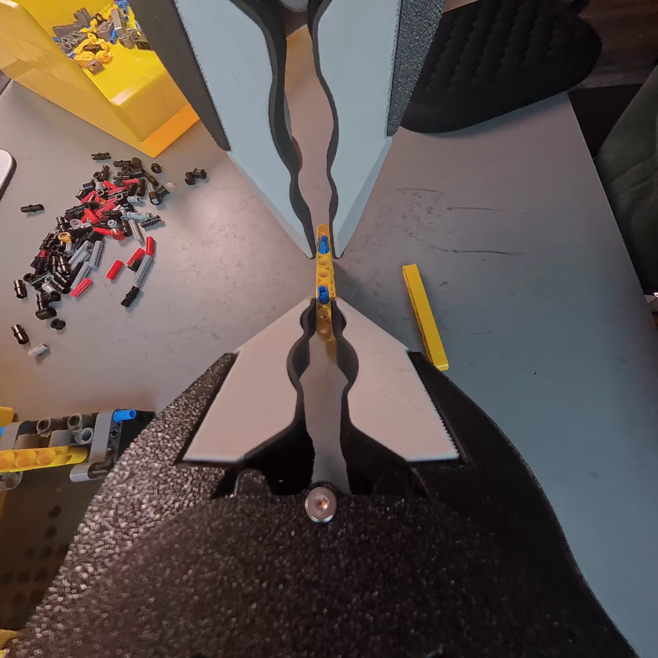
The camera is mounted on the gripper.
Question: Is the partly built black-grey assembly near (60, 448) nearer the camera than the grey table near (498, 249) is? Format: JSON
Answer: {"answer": true}

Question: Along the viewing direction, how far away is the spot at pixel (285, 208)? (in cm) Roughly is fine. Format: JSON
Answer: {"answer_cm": 13}

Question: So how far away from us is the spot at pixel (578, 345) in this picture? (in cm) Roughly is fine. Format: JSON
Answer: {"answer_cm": 16}

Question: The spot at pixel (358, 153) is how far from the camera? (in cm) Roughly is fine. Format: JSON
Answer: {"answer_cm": 11}

